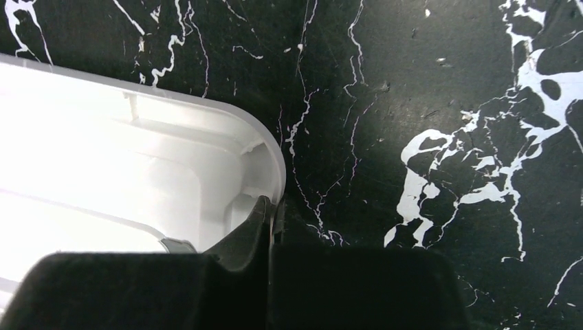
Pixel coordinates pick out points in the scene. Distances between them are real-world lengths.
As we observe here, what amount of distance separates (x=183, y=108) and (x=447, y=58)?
4.50 inches

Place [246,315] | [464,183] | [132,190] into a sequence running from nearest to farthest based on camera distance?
[246,315]
[464,183]
[132,190]

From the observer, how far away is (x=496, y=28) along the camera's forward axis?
10.6cm

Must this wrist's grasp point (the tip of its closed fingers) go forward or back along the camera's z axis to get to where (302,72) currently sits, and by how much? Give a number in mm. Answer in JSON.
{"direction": "back", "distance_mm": 25}

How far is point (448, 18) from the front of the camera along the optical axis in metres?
0.11

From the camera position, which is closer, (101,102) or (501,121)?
(501,121)

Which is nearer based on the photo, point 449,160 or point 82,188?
point 449,160

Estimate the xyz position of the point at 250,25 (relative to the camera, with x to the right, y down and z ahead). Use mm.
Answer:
(-16, -57, 118)

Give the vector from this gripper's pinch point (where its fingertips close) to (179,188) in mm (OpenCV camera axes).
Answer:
(-52, -7, 10)

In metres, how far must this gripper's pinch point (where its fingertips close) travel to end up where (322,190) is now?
0.02

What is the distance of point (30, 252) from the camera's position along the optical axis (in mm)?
205

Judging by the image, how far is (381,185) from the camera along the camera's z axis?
0.14m

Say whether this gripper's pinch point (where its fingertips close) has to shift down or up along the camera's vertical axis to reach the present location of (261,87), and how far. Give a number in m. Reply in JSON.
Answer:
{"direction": "up", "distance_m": 0.053}

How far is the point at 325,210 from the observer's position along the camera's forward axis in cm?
15.5

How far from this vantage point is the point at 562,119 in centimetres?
11.7

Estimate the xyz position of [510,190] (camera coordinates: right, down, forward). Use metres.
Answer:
(0.099, 0.010, 0.134)

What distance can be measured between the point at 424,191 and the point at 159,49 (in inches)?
5.37

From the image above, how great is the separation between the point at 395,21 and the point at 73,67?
0.14 metres

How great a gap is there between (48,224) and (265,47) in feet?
0.59

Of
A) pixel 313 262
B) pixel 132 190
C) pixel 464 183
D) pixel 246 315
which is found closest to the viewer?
pixel 313 262

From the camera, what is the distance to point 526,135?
12.2 centimetres

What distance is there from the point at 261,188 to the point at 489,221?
0.11 metres

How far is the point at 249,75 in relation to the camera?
0.13m

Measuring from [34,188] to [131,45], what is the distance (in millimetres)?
115

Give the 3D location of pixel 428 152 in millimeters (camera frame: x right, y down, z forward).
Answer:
(61, -7, 132)

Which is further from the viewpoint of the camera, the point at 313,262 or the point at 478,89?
the point at 478,89

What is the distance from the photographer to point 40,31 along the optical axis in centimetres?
13.3
